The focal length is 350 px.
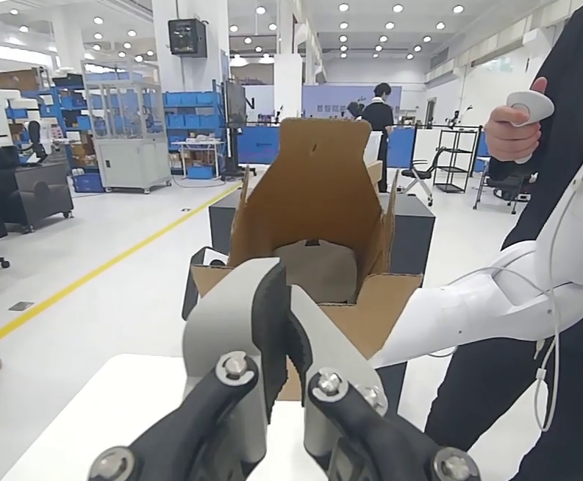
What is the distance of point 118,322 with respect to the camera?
2078 millimetres

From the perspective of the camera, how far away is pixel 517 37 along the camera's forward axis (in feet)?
21.534

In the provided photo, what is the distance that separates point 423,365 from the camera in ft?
5.802

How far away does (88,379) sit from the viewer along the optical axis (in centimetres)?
159.3

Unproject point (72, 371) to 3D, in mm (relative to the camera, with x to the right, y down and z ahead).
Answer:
(-1092, 642, 1634)

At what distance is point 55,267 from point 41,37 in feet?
19.233

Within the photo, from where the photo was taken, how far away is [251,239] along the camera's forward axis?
18.8 centimetres

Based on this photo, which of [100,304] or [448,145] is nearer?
[100,304]

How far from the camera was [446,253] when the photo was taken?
3.326 metres

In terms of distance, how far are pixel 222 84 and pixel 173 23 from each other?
3.483 feet

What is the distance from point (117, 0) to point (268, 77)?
2.894 meters

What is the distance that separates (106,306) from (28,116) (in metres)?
3.397

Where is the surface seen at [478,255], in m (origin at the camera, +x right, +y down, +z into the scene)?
(1.734, 0.135, 3.253)

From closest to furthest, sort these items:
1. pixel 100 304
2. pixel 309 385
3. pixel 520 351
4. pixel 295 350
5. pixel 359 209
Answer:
pixel 309 385 → pixel 295 350 → pixel 359 209 → pixel 520 351 → pixel 100 304

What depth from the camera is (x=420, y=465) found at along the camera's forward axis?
0.066m

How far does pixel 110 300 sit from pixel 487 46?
7.904 m

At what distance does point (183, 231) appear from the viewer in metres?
3.772

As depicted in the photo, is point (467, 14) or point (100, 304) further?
point (467, 14)

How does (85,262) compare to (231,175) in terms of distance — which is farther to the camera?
(231,175)

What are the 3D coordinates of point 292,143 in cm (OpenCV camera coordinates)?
(0.1, -4.1, 15.6)

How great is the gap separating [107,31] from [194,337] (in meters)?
8.272

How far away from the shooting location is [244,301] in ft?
0.318

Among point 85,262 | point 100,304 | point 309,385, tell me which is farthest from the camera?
point 85,262
